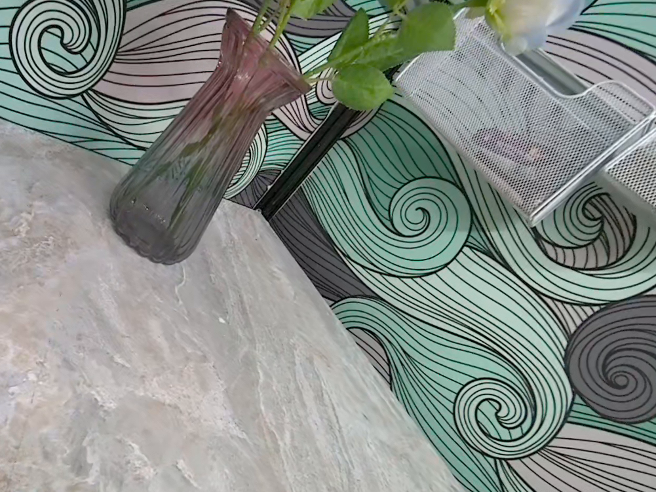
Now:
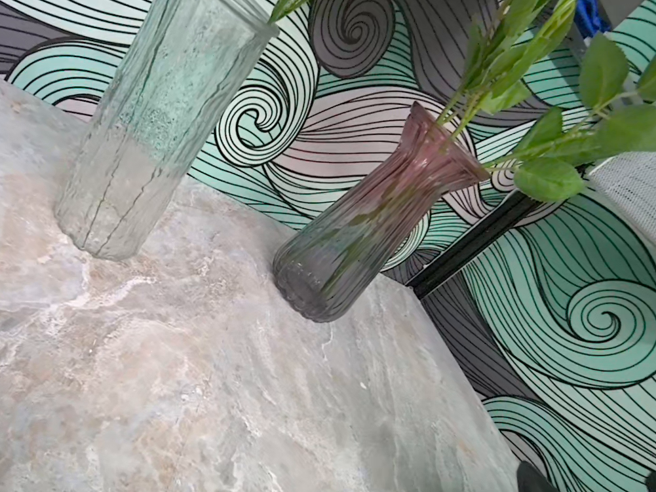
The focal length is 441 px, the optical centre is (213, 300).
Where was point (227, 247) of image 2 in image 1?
[50, 197]
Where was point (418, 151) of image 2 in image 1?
[239, 65]
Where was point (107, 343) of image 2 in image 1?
out of view
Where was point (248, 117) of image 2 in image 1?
[50, 36]
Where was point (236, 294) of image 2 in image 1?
[69, 251]
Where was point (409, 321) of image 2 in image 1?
[260, 244]
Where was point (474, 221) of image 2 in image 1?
[306, 137]
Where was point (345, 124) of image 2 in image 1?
[164, 41]
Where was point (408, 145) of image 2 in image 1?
[228, 59]
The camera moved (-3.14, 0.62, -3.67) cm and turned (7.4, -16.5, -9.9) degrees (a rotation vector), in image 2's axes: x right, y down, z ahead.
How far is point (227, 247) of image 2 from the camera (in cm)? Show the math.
Same point in image 1: (50, 197)
Lens distortion: small
Corrected for the turn = (50, 197) rotated by (-7.4, 16.5, 9.9) degrees = (199, 246)
Parallax in x = 199 − 227 = -28 px
Pixels from centre = 199 − 213 = -14 px
Depth = (focal length × move right − pixels from centre × move ahead) / parallax = (441 × (-3.14) − (-14) × (-3.67)) / (-28) = (-1384.74 − 51.38) / (-28) = -1436.12 / (-28) = 51.3 cm
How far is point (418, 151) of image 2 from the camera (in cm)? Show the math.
Same point in image 1: (239, 65)
Lens distortion: small, but non-square pixels can throw off triangulation
Depth ≈ 41.3 cm
